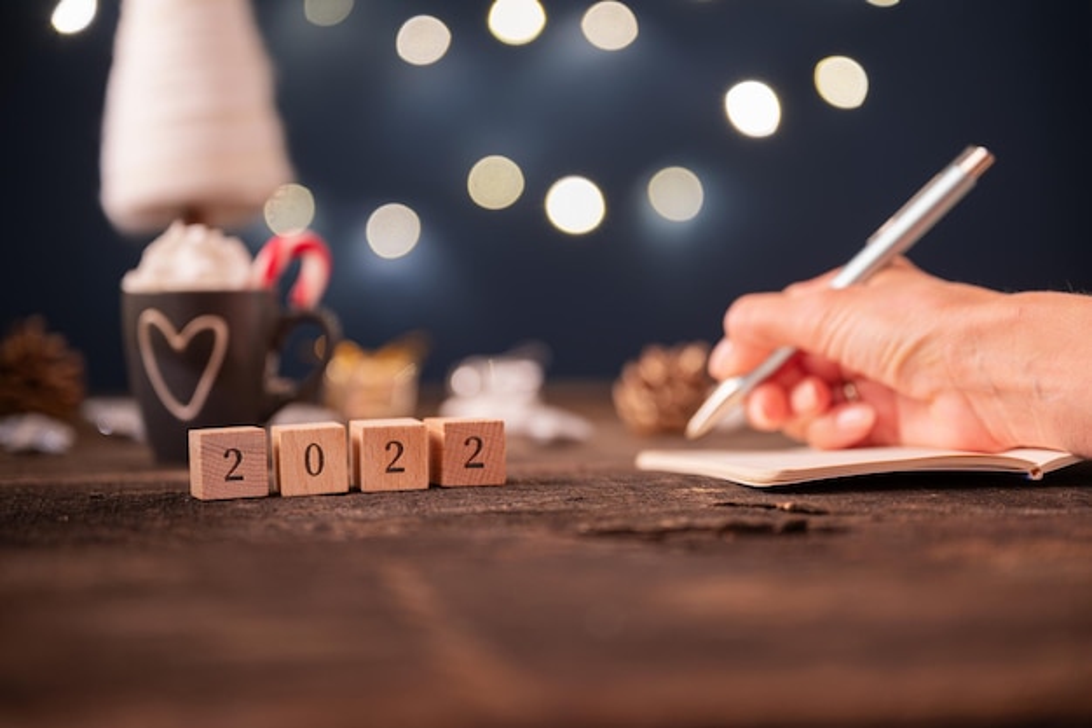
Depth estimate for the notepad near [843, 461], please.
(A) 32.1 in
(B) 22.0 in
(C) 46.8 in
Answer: B
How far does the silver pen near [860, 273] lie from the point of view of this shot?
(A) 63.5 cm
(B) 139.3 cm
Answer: A
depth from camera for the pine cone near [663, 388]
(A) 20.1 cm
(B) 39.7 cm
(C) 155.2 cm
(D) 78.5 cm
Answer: D
